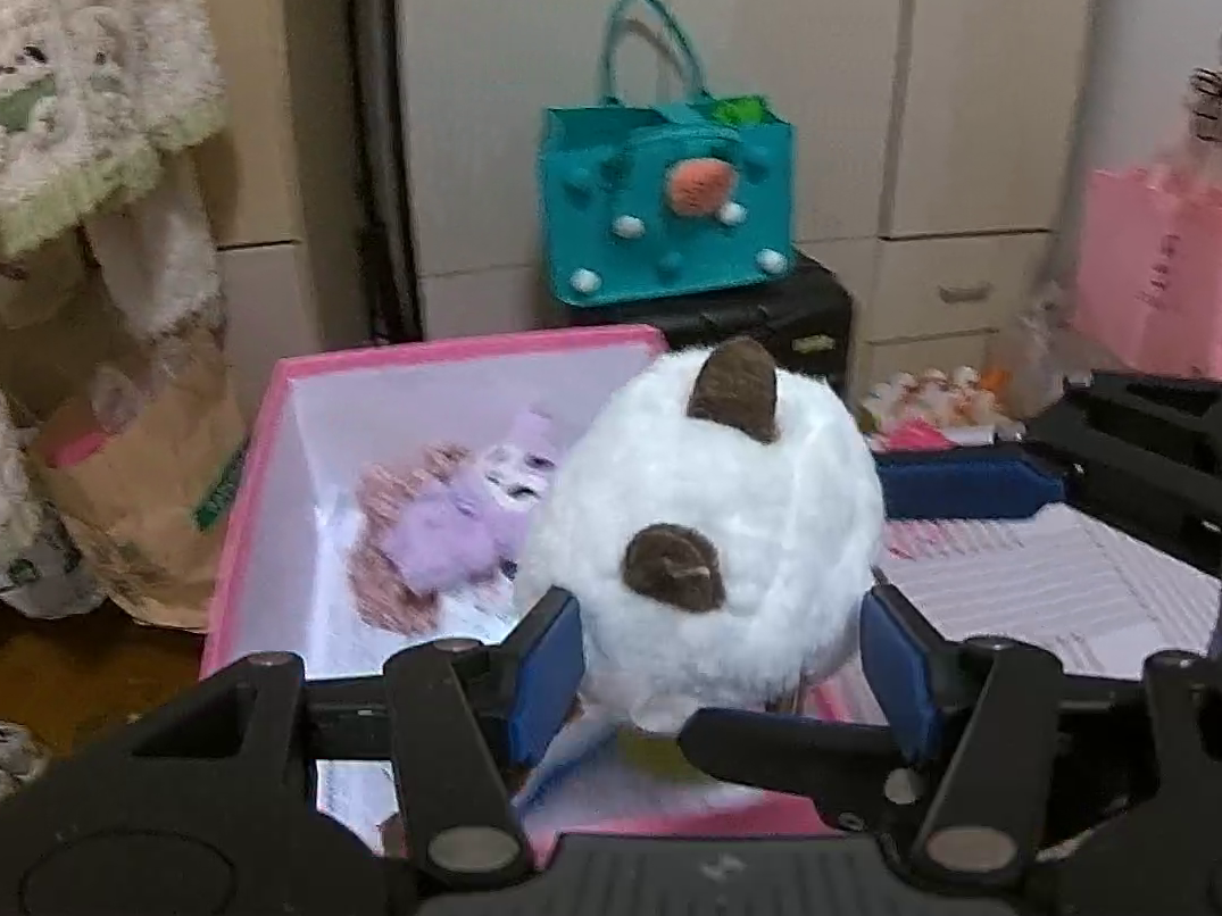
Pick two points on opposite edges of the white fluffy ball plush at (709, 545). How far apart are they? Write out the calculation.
True size ≈ 6.8 cm
Endpoints: (611, 398), (803, 686)
Apparent size = √((803 - 611)² + (686 - 398)²) = 346 px
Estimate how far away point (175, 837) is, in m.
0.05
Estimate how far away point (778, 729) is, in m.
0.14
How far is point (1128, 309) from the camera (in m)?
1.11
